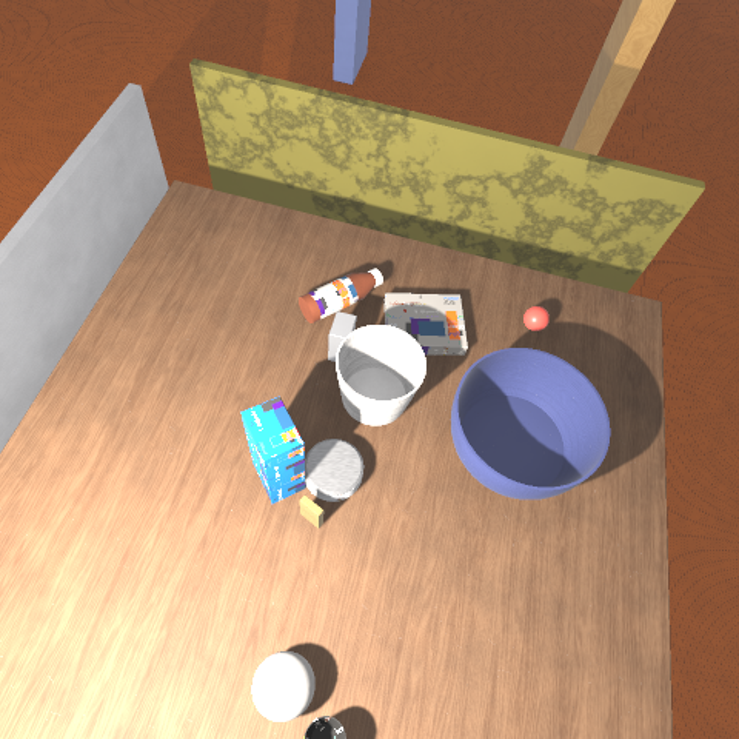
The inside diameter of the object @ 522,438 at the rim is 21.4 cm.
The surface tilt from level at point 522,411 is 0°.
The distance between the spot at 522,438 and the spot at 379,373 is 24.8 cm.
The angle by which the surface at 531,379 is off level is 73°.
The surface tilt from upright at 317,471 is 89°.
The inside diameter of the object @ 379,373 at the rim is 12.5 cm.
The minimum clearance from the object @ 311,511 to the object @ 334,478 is 2.2 cm.
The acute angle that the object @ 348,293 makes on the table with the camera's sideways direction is 34°.
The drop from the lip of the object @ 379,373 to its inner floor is 10.0 cm.
